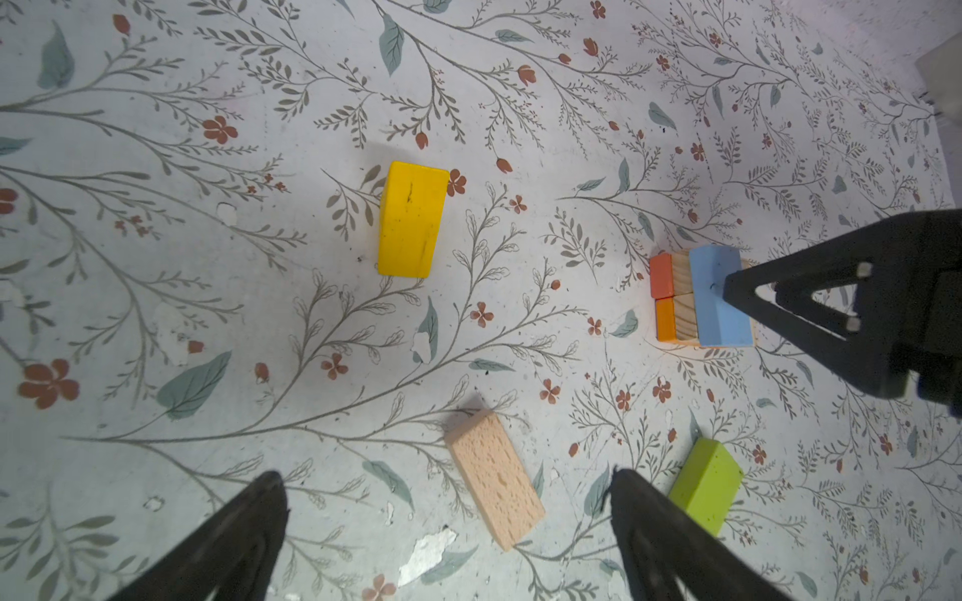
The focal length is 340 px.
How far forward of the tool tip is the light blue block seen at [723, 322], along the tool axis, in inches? 4.6 inches.
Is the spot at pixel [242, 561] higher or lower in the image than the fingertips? Lower.
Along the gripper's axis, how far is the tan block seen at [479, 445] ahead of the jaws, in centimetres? 6.3 centimetres.
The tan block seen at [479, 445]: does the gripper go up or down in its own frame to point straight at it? Down.
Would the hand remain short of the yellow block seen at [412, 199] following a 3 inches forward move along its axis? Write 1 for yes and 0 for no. 1
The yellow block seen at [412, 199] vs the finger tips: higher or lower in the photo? Higher.
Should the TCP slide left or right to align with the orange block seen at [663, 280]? Right.
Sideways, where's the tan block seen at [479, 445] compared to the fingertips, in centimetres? Right 1.5 centimetres.
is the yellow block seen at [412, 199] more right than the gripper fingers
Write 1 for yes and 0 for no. 0
